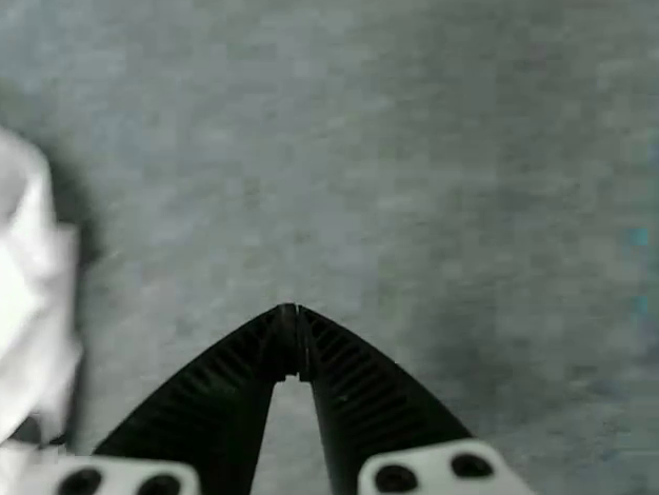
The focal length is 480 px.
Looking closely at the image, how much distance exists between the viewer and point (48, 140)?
0.227m

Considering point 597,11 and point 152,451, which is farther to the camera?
point 597,11

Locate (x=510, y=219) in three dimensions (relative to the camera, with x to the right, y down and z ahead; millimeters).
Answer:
(89, -14, 242)

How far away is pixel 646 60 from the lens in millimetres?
229

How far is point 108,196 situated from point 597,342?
26.0 cm

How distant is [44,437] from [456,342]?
21.2 centimetres

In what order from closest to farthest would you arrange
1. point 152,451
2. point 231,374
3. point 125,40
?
point 152,451 → point 231,374 → point 125,40

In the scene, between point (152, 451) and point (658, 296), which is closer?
point (152, 451)

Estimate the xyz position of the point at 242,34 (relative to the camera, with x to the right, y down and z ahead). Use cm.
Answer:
(-4.0, -9.9, 22.1)

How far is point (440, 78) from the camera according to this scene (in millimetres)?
227

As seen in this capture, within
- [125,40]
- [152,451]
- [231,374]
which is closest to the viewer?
[152,451]

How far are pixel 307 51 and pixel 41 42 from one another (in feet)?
0.409

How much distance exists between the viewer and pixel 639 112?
23.4 cm

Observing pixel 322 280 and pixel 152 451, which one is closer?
pixel 152 451

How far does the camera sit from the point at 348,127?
0.756 feet

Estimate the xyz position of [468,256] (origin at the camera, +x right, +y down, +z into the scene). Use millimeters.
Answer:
(70, 4, 244)

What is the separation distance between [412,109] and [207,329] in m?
0.150

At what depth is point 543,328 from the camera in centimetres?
25.3

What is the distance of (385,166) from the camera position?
0.235m

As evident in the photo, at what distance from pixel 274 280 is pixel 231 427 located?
6.21 inches

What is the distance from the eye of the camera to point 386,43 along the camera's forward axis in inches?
8.79

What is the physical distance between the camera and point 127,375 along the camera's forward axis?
251 mm

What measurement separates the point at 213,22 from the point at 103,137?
7.5 centimetres
